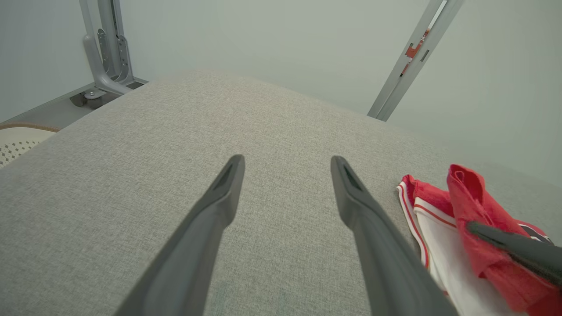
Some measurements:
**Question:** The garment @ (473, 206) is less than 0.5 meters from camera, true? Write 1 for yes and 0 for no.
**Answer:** 1

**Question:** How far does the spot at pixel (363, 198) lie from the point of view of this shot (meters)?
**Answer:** 0.078

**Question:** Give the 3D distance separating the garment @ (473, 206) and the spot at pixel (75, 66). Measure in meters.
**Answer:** 1.075

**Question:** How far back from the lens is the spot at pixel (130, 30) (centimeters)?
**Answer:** 77.7

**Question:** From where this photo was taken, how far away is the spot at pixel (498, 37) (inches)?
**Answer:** 21.8

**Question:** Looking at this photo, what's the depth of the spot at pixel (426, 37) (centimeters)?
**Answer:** 59.7

